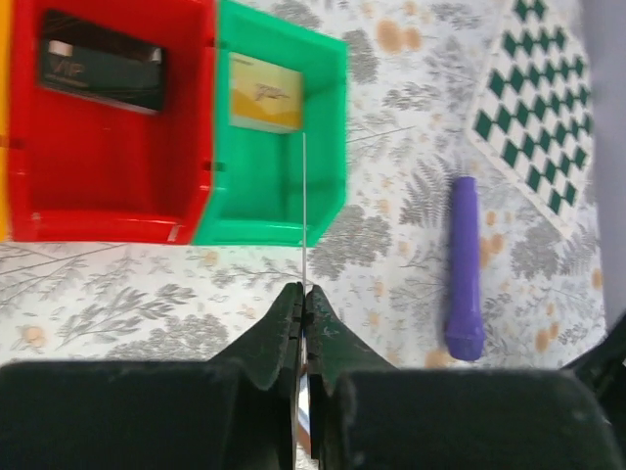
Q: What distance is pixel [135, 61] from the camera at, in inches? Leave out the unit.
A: 12.8
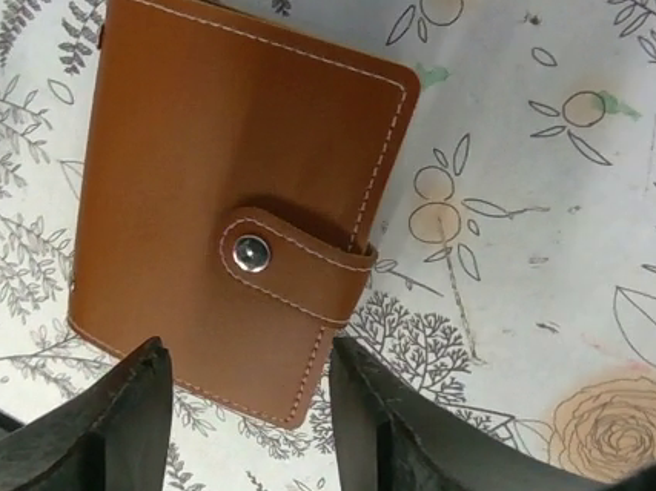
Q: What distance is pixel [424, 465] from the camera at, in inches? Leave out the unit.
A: 3.1
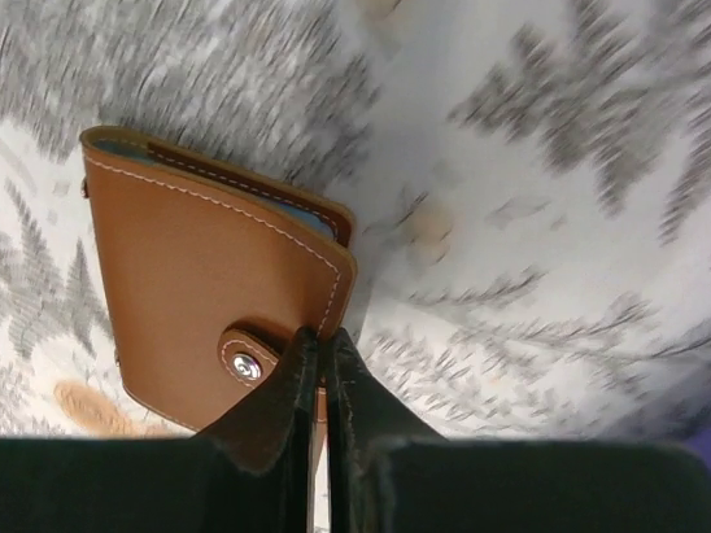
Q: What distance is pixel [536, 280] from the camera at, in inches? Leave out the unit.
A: 5.4
